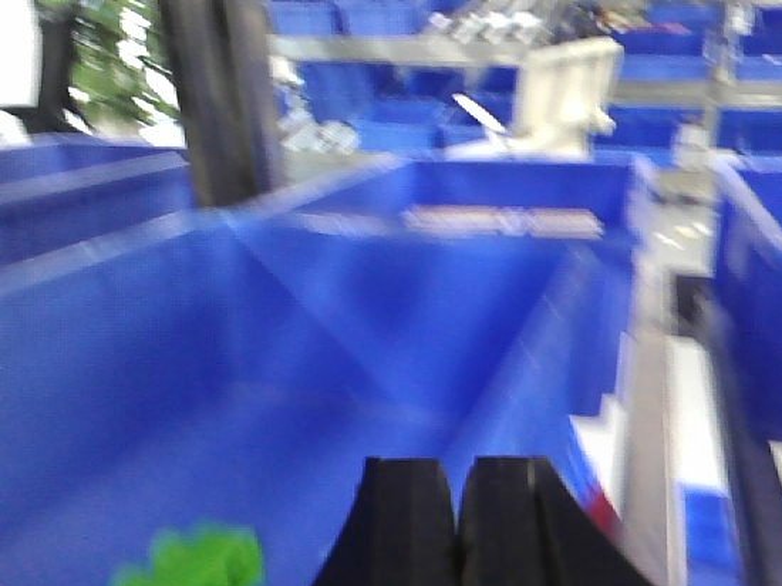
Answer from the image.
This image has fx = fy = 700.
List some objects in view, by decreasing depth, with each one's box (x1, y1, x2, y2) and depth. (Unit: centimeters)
1. blue plastic bin: [0, 134, 165, 188], 100.9 cm
2. blue plastic bin: [283, 156, 654, 415], 91.6 cm
3. blue plastic bin: [0, 152, 193, 265], 71.8 cm

